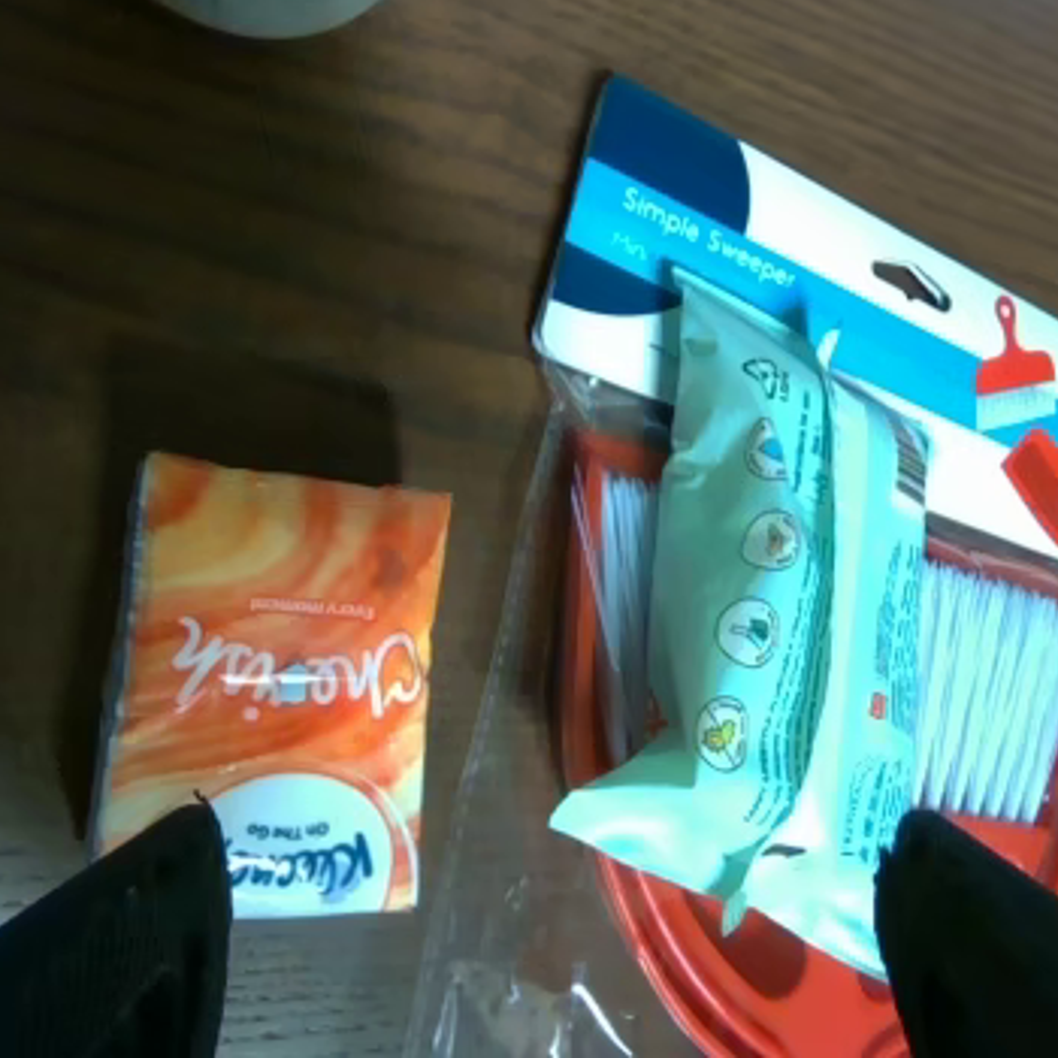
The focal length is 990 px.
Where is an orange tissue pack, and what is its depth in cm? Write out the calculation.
Location: (273, 696)
Edges: (246, 920), (280, 474)
Size in the image = √((280 − 246)² + (920 − 474)²) = 447 px
True size ≈ 7.2 cm
Distance from the camera = focal length × true size ÷ size in the image = 990 × 7.2 ÷ 447 = 15.9 cm
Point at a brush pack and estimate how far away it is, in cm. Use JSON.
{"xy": [1002, 690], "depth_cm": 25.5}
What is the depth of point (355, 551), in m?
0.164
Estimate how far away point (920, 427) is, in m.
0.255
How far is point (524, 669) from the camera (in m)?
0.208
